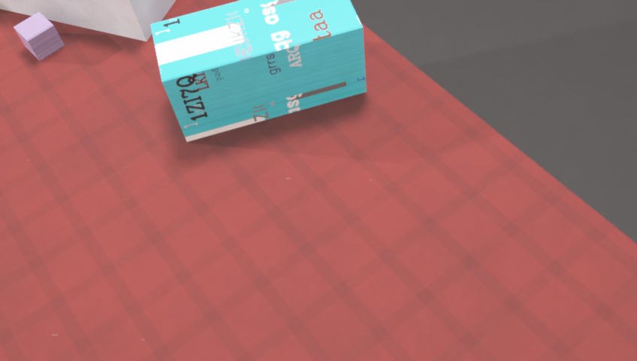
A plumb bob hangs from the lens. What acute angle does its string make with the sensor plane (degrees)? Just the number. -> 55
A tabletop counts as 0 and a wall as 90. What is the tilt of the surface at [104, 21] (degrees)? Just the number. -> 90
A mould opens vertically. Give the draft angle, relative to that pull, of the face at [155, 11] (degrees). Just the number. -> 0
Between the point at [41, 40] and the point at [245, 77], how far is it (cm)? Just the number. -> 17.9
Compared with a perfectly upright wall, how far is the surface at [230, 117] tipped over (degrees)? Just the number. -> 0
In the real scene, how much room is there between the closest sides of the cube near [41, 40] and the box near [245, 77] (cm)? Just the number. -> 10.2
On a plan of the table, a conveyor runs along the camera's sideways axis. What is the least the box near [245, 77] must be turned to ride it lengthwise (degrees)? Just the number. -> 16
